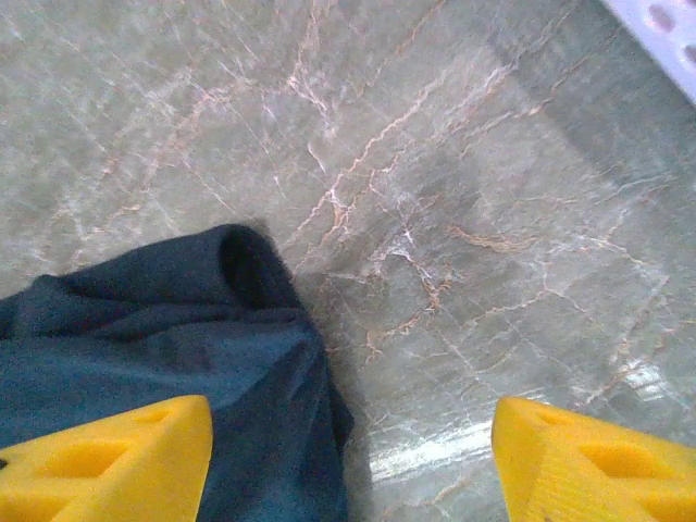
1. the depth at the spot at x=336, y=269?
166 mm from the camera.
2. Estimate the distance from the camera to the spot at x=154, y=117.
Around 170 mm.
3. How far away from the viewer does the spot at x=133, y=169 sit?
Looks like 176 mm.
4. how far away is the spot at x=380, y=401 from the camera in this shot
The depth is 172 mm.
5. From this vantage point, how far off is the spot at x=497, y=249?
154 mm, roughly.
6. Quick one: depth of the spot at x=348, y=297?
I'd estimate 167 mm.
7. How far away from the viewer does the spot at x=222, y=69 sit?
162 mm or so.
